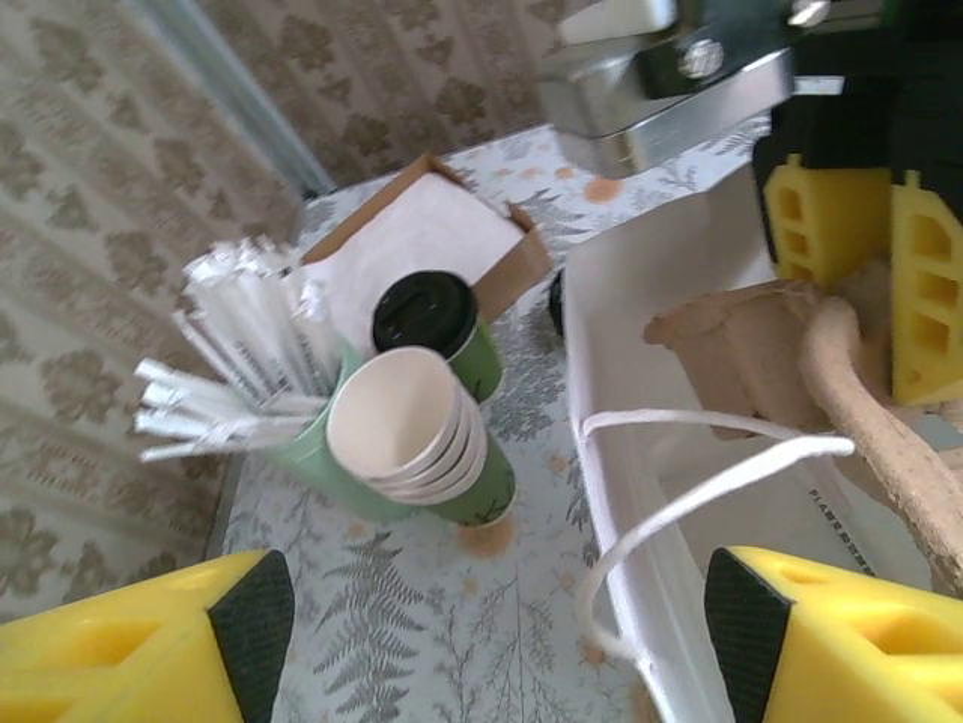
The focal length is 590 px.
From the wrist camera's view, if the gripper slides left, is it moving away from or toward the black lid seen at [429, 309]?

Toward

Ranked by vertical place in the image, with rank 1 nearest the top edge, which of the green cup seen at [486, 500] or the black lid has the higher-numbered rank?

The green cup

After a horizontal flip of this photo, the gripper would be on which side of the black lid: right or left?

Left

